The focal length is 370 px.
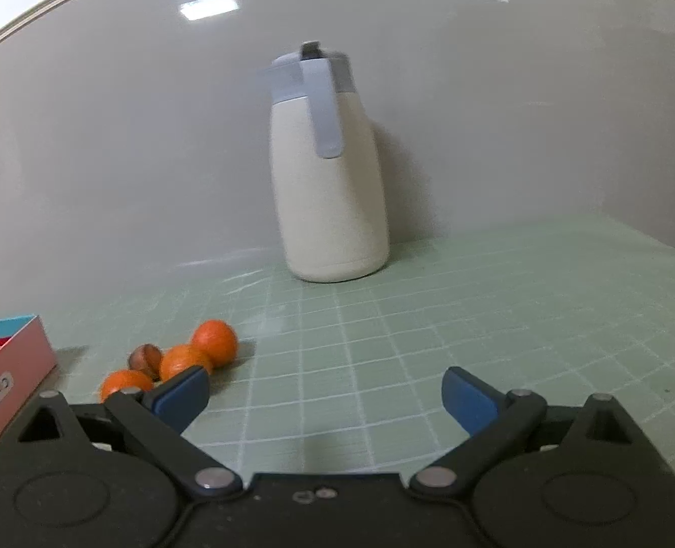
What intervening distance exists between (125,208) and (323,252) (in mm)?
336

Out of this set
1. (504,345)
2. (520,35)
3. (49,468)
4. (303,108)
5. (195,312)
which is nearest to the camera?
(49,468)

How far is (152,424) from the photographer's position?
0.232 feet

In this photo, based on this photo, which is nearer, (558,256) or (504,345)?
(504,345)

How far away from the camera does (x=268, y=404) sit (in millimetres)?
238

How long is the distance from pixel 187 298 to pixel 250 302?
9.7 cm

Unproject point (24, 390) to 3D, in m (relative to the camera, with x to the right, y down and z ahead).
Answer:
(-0.290, 0.107, 0.246)

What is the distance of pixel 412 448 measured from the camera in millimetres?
185

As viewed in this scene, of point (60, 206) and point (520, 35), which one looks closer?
point (520, 35)

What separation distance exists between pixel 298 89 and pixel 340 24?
0.18m

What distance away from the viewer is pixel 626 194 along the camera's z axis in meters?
0.55

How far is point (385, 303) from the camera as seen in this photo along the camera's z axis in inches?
14.21

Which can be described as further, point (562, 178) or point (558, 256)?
point (562, 178)

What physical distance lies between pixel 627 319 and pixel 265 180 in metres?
0.47

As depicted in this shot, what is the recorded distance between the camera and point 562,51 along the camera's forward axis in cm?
46.2

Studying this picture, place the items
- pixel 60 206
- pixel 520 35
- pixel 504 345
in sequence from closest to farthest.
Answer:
pixel 504 345 → pixel 520 35 → pixel 60 206

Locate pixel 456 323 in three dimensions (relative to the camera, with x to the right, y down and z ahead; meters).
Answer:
(0.101, 0.041, 0.304)

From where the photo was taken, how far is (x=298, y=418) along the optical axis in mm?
222

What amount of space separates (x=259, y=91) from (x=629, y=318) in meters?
0.52

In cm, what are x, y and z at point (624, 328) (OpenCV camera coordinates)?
(23.8, 4.4, 24.2)

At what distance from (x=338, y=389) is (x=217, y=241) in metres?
0.36

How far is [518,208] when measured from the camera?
544 millimetres

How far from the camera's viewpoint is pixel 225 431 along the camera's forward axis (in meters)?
0.21
